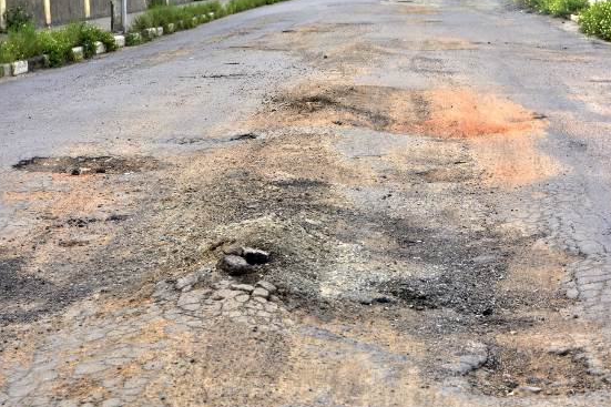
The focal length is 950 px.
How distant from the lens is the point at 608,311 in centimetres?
460

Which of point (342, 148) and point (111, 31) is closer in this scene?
point (342, 148)

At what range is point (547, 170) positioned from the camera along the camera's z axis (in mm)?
7213

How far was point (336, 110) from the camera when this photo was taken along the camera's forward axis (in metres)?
9.11

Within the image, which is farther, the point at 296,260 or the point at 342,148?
the point at 342,148

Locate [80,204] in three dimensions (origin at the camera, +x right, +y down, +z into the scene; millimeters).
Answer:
(-1495, 7, 6329)

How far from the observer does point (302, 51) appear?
1383 centimetres

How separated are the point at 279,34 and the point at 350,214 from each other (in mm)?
10869

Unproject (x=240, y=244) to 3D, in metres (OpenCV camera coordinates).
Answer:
(-0.34, 0.22, 5.02)

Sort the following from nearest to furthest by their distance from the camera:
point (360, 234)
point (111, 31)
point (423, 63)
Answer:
point (360, 234) → point (423, 63) → point (111, 31)

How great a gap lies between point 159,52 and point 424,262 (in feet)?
34.9

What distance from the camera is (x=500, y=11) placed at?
23682 mm

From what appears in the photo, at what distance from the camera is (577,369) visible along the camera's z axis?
13.3 ft

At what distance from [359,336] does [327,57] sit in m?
9.10

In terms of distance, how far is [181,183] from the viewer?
6.72 meters

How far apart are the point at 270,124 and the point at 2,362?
4.85 meters

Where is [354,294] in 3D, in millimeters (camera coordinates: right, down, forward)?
(243, 452, 4738)

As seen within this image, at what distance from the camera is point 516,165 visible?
7.35 meters

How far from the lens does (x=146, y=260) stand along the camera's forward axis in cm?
519

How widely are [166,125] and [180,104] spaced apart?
116cm

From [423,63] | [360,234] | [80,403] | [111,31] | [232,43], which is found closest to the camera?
[80,403]

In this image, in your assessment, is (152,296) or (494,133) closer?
(152,296)

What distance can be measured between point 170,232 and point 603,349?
2.57 meters
